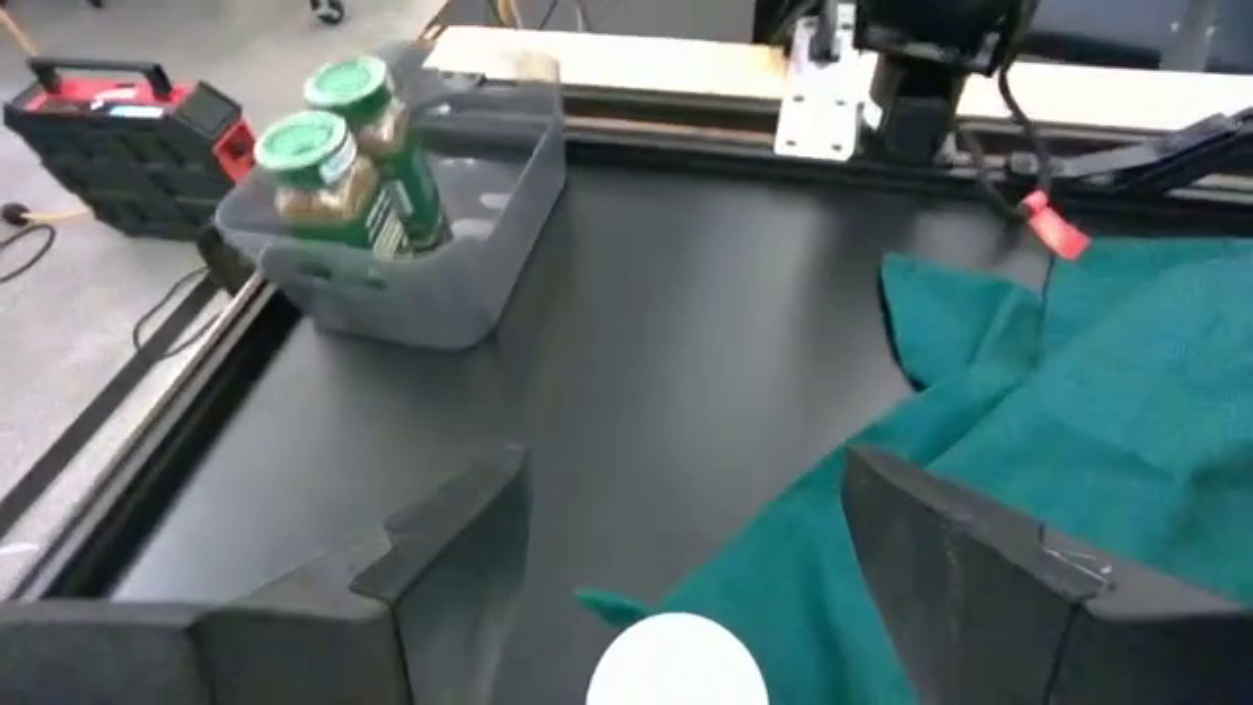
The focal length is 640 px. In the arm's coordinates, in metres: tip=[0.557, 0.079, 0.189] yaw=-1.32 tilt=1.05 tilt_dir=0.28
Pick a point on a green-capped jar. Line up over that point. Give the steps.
Green-capped jar: at (349, 85)
Where the gripper would land: (687, 614)
Error right in the picture ≈ -0.162 m
Error up in the picture ≈ 0.269 m
Picture right, in the arm's axes = (cos(yaw), sin(yaw)) = (cos(-1.32), sin(-1.32)) = (0.248, -0.969)
Picture up, in the arm's axes = (-sin(yaw), cos(yaw)) = (0.969, 0.248)
Move = error right · picture right + error up · picture up = -0.162 · (0.248, -0.969) + 0.269 · (0.969, 0.248) = (0.220, 0.224) m
New position = tip + move = (0.557, 0.079) + (0.220, 0.224) = (0.777, 0.303) m
Length of the move = √(0.220² + 0.224²) = 0.314 m
Lined up before the move (within 0.02 m)? 0.314 ≥ 0.02, so no
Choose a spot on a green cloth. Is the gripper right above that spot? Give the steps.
Green cloth: at (1081, 408)
Where the gripper would land: (687, 614)
Error right in the picture ≈ 0.160 m
Error up in the picture ≈ 0.087 m
Picture right, in the arm's axes = (cos(yaw), sin(yaw)) = (cos(-1.32), sin(-1.32)) = (0.248, -0.969)
Picture up, in the arm's axes = (-sin(yaw), cos(yaw)) = (0.969, 0.248)
Move = error right · picture right + error up · picture up = 0.160 · (0.248, -0.969) + 0.087 · (0.969, 0.248) = (0.124, -0.133) m
New position = tip + move = (0.557, 0.079) + (0.124, -0.133) = (0.681, -0.054) m
Length of the move = √(0.124² + (-0.133)²) = 0.182 m
Lined up (within 0.02 m)? 0.182 ≥ 0.02, so no
